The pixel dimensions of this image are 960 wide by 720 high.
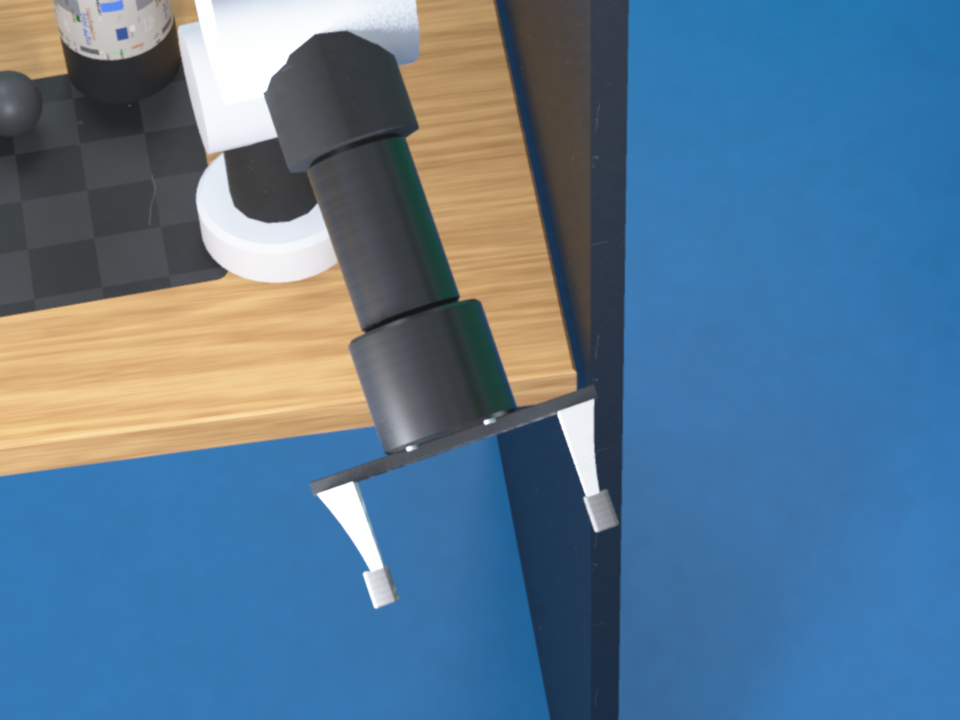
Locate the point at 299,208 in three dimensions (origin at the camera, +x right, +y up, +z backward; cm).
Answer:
(-11.1, 9.3, -167.5)

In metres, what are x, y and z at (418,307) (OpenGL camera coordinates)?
(-0.026, 0.022, -1.138)

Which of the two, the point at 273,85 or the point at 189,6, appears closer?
the point at 273,85

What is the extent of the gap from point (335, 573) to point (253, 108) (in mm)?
891

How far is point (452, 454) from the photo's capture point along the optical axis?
249.4cm

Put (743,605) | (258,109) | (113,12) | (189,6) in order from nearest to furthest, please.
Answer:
1. (258,109)
2. (113,12)
3. (189,6)
4. (743,605)

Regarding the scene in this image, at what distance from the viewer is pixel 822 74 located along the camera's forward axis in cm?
278.7

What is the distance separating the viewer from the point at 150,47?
1.771m

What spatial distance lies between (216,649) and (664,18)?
0.879 metres

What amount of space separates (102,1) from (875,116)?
1.202 meters

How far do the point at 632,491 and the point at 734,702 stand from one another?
237 mm

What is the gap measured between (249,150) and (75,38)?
197 mm

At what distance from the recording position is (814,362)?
254.9 cm

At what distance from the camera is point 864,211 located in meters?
2.666

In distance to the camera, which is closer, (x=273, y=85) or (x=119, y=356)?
(x=273, y=85)

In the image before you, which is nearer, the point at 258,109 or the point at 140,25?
the point at 258,109

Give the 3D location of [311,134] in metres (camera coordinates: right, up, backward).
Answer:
(-0.070, 0.094, -1.139)

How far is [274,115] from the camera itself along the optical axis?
1.154m

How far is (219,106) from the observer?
1582 millimetres

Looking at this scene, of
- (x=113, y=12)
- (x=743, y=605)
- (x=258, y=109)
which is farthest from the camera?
(x=743, y=605)

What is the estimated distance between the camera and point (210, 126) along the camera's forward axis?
5.209 ft

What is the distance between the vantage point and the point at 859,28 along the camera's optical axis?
282.7 centimetres

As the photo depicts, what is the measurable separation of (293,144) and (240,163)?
50.4 centimetres
